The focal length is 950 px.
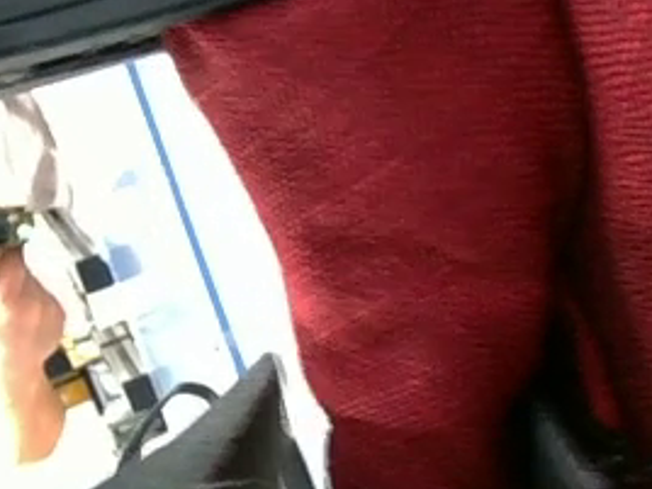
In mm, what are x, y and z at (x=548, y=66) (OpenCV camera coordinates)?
(24, -19, 101)

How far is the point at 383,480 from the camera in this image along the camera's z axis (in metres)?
0.120

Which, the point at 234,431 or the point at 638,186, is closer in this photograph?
the point at 638,186

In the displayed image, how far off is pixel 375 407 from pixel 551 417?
2.2 centimetres

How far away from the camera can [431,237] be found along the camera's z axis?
0.108m

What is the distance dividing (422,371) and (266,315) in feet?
0.702

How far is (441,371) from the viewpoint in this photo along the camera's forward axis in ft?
0.369

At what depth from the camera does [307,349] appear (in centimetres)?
12.2

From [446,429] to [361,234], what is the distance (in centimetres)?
2.6

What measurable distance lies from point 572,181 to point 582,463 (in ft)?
0.103

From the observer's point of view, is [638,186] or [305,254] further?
[305,254]

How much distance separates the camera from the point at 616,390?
0.109 meters

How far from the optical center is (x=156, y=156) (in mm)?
398

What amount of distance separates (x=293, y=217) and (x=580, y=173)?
0.112 feet

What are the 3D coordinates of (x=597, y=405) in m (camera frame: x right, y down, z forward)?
(0.033, 0.020, 0.115)

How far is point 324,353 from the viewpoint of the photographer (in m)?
0.119

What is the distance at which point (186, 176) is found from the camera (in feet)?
1.170

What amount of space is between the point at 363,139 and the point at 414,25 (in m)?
0.014

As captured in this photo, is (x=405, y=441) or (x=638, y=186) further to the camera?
(x=405, y=441)

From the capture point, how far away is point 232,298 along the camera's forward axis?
364 mm

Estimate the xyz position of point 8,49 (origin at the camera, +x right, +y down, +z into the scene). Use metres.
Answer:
(-0.034, -0.021, 0.105)
